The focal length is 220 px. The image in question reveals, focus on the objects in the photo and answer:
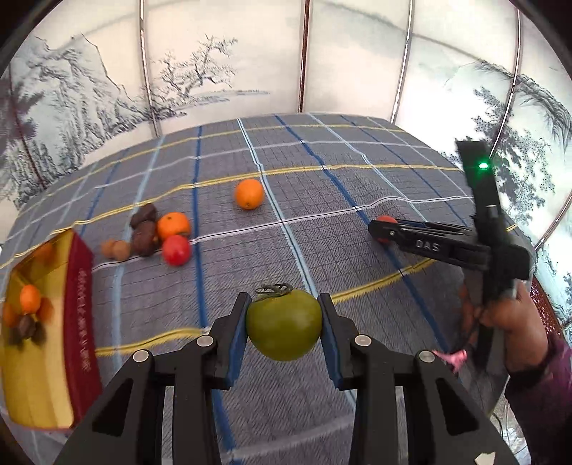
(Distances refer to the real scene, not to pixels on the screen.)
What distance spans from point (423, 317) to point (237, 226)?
0.229 meters

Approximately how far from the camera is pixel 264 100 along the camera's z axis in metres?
0.610

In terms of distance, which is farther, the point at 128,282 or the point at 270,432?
the point at 128,282

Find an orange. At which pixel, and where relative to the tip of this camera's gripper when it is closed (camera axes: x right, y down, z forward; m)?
(249, 194), offset (-0.041, -0.092, 0.123)

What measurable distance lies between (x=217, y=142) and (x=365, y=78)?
0.660 metres

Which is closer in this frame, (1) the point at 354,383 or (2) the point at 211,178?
(1) the point at 354,383

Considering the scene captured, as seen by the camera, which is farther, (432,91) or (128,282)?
(432,91)

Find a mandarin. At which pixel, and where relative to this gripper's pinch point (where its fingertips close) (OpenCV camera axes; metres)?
(173, 225), offset (-0.120, -0.054, 0.087)

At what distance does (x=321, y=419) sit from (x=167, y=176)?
391 mm

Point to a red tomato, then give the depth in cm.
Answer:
(176, 250), 19.9 cm

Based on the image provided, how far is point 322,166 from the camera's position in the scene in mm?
351

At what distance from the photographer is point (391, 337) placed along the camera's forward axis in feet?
0.560

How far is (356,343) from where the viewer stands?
7.3 centimetres

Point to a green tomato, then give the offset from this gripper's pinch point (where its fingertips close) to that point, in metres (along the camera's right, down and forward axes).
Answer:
[284, 326], offset (0.000, 0.001, -0.039)

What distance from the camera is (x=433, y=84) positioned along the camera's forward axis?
1.889 ft

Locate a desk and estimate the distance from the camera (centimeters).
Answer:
[322, 186], 31.3 centimeters

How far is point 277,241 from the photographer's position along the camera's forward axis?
0.241 metres

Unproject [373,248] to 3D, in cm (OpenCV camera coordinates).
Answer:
(10.2, 0.5, 23.9)

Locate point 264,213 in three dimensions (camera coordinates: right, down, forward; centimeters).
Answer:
(-2.5, -3.7, 27.1)

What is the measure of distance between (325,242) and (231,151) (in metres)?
0.268

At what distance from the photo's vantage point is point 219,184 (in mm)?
308

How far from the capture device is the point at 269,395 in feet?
0.458
